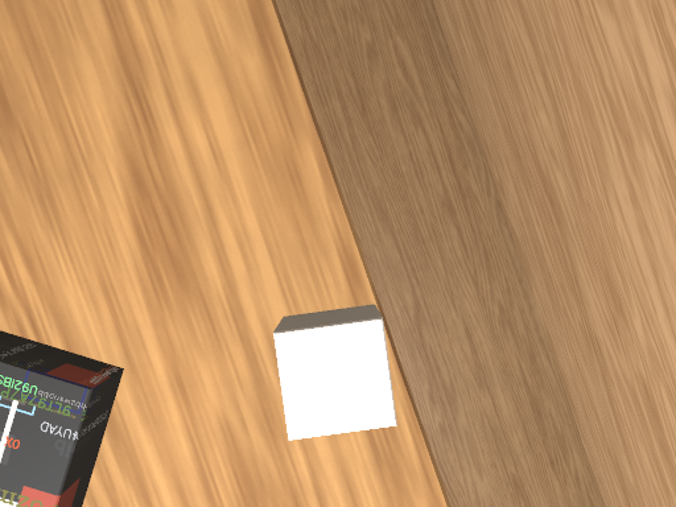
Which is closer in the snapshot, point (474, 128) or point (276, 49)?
point (276, 49)

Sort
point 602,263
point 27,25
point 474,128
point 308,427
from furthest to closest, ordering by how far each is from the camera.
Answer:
point 474,128, point 602,263, point 27,25, point 308,427

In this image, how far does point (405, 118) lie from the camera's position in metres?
0.97

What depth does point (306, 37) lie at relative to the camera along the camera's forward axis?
0.97 m

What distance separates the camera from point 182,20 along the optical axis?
279 mm

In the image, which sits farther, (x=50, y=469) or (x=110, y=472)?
(x=110, y=472)

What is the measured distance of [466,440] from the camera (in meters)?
0.99

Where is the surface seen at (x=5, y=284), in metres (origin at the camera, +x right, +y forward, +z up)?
(-0.172, 0.283, -0.016)

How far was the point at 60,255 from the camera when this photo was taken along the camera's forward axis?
0.28 meters

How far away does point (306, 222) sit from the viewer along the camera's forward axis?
283mm

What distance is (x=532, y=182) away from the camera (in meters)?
0.81

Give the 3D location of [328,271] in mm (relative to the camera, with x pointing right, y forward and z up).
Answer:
(-5, 283, -9)

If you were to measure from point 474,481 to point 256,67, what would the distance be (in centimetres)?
92.4

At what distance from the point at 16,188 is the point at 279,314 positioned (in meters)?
0.15

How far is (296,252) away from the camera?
0.28 m

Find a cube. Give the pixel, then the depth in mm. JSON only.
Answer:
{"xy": [334, 372], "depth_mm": 237}

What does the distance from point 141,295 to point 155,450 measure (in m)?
0.08

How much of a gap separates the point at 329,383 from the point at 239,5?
0.634 ft
